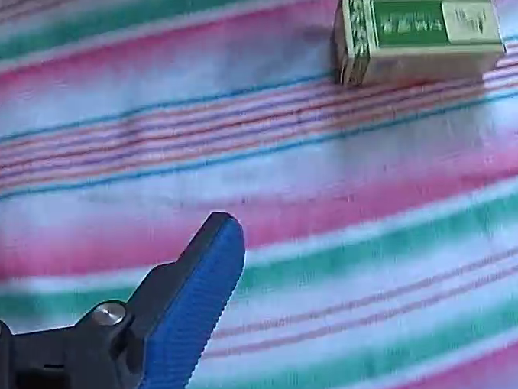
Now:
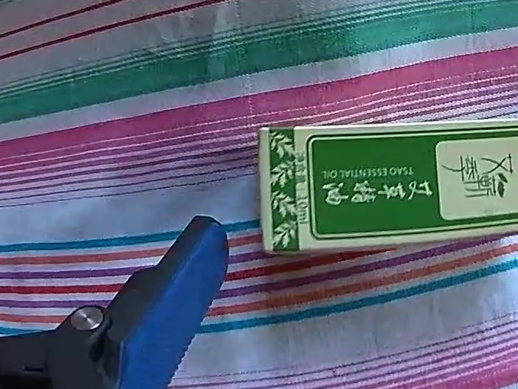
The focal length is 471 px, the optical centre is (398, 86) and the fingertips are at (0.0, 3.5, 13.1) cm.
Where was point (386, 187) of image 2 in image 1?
[416, 23]
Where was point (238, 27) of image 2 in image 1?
out of view
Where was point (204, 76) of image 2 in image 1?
out of view
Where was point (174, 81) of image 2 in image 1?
out of view
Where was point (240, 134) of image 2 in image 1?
[316, 19]
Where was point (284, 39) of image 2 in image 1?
out of view
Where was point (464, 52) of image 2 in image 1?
out of view
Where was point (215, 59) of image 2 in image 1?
out of view
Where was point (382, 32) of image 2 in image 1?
out of view
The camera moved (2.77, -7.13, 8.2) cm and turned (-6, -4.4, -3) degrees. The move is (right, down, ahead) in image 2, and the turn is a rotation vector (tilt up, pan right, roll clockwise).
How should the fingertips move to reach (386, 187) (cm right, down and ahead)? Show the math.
Same point in image 1: (416, 23)
Lens distortion: small
Corrected for the turn = (416, 23) rotated by (6, 4.4, 3) degrees = (458, -27)
Parallax in y = -27 − 187 = -214 px
Pixels from centre = -27 − 86 = -113 px
Depth = (focal length × move down − pixels from centre × move ahead) ÷ parallax = (471 × (-7.13) − (-113) × 8.2) ÷ (-214) = (-3358.23 − (-926.6)) ÷ (-214) = -2431.63 ÷ (-214) = 11.4 cm
Right of the camera = (x − centre x) × depth ÷ focal length = (386 − 398) × 11.4 ÷ 471 = -0.3 cm
Down from the camera = (y − centre y) × depth ÷ focal length = (187 − 86) × 11.4 ÷ 471 = 2.4 cm
From the fingertips = (right, down, depth) − fingertips = (-0.3, 2.4, 11.4) − (0.0, 3.5, 13.1) = (-0.3, -1.1, -1.7) cm
Between the fingers? maybe
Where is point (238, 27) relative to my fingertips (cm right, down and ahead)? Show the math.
Same point in image 1: out of view, so can't triangulate
Depth by eye ≈ 13.6 cm
Right of the camera ≈ -4.8 cm
Down from the camera ≈ -1.8 cm
From the fingertips = (right, down, depth) − fingertips = (-4.8, -1.8, 13.6) − (0.0, 3.5, 13.1) = (-4.8, -5.3, 0.5) cm
Between the fingers? no
